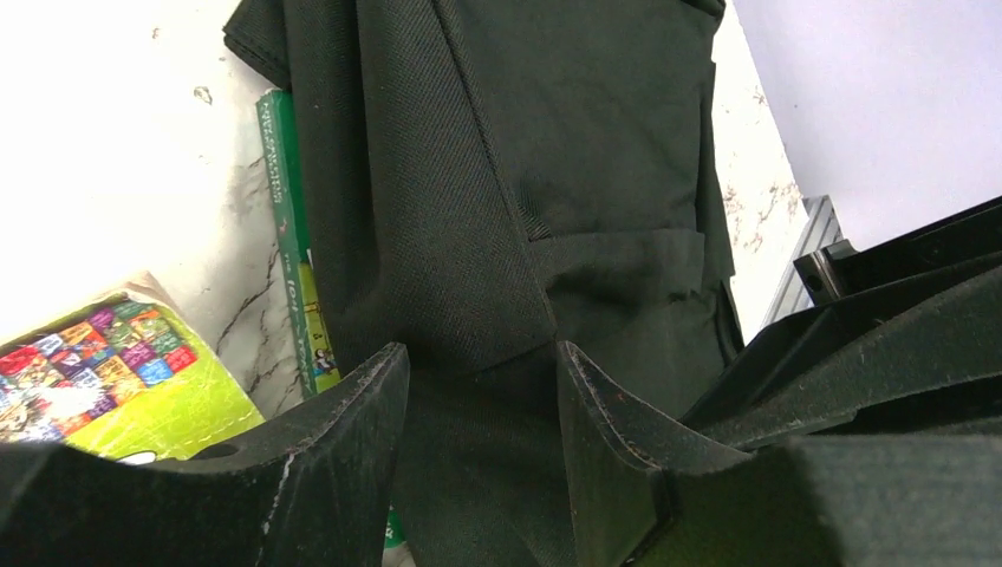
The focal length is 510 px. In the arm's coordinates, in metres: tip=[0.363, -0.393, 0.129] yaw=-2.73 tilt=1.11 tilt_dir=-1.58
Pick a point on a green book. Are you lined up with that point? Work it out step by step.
Green book: pixel (277, 118)
Spot straight below the gripper: (480, 353)
Error right in the image ≈ -0.037 m
Error up in the image ≈ 0.088 m
Image right, in the arm's axes = (cos(yaw), sin(yaw)) = (cos(-2.73), sin(-2.73)) = (-0.916, -0.400)
Image up, in the arm's axes = (-sin(yaw), cos(yaw)) = (0.400, -0.916)
Move = error right * image right + error up * image up = -0.037 * (-0.916, -0.400) + 0.088 * (0.400, -0.916) = (0.069, -0.066) m
New position = tip + move = (0.363, -0.393) + (0.069, -0.066) = (0.432, -0.459) m
Distance to move = sqrt(0.069^2 + (-0.066)^2) = 0.095 m
Lined up (within 0.02 m)? 0.095 >= 0.02, so no
